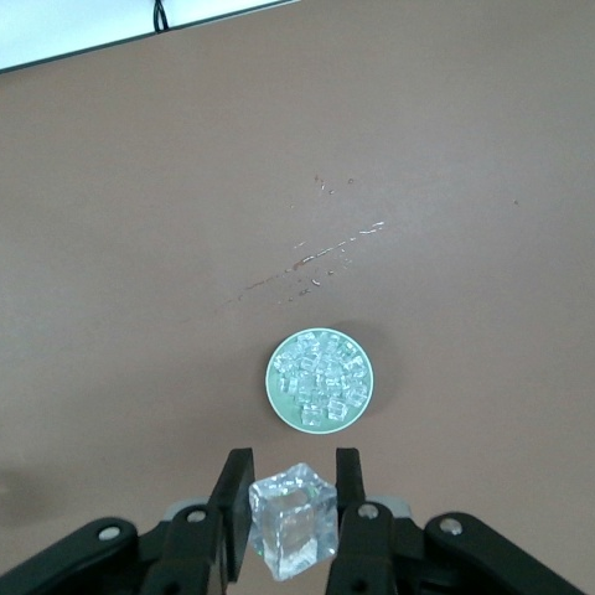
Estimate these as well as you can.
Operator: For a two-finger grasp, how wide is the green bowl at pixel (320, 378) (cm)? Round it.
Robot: 14
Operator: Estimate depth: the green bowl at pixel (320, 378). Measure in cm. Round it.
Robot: 62
